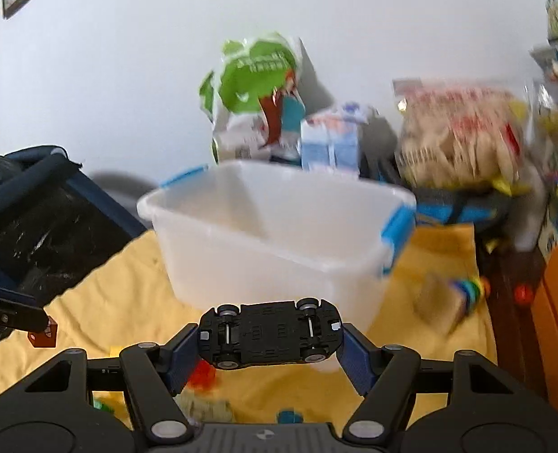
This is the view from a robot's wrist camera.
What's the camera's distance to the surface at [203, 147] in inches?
34.5 in
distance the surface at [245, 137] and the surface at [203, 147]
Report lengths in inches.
12.2 in
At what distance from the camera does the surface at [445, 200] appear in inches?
17.5 in
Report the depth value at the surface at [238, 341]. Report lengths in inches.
5.1 in
